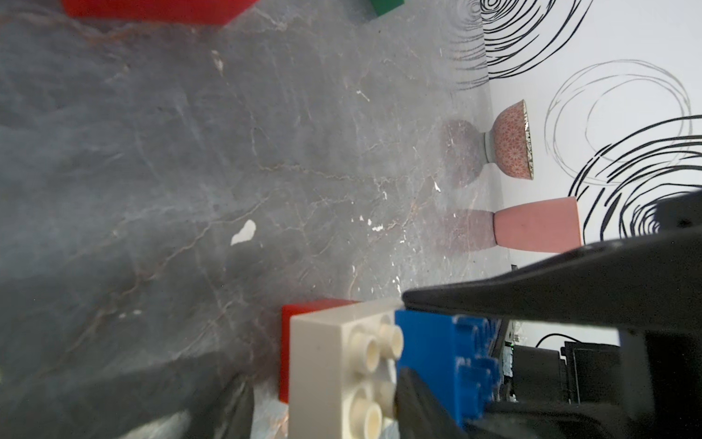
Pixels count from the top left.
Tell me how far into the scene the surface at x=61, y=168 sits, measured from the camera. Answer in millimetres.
Approximately 62 mm.
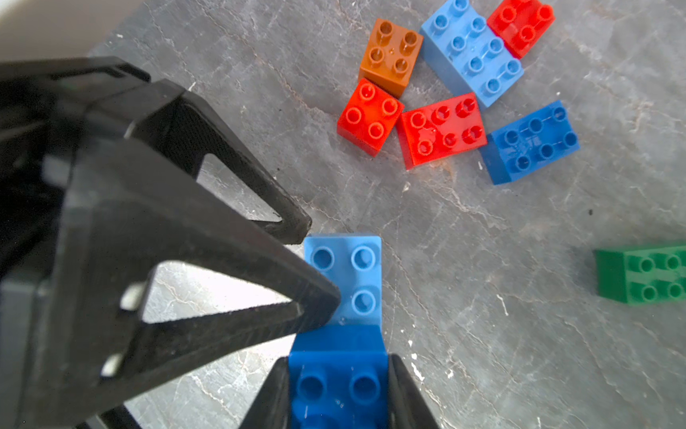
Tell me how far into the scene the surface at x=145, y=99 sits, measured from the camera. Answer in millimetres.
Approximately 79 mm.
